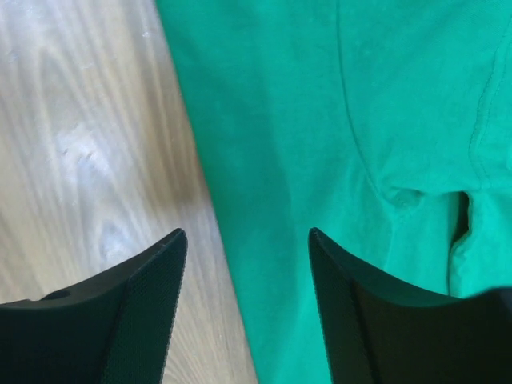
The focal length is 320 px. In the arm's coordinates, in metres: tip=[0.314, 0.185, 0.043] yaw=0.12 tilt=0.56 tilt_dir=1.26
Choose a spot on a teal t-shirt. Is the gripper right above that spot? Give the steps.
Teal t-shirt: at (350, 119)
Spot straight below the gripper: (234, 211)
Offset right in the image ≈ 0.064 m
Offset up in the image ≈ 0.049 m
Image right, in the arm's axes = (cos(yaw), sin(yaw)) = (cos(0.12), sin(0.12)) = (0.993, 0.120)
Image up, in the arm's axes = (-sin(yaw), cos(yaw)) = (-0.120, 0.993)
Move = offset right * image right + offset up * image up = 0.064 * (0.993, 0.120) + 0.049 * (-0.120, 0.993) = (0.058, 0.056) m
Goal = tip + move = (0.314, 0.185) + (0.058, 0.056) = (0.372, 0.241) m
Distance to move = sqrt(0.058^2 + 0.056^2) = 0.081 m
Lined up (within 0.02 m)? 0.081 >= 0.02, so no
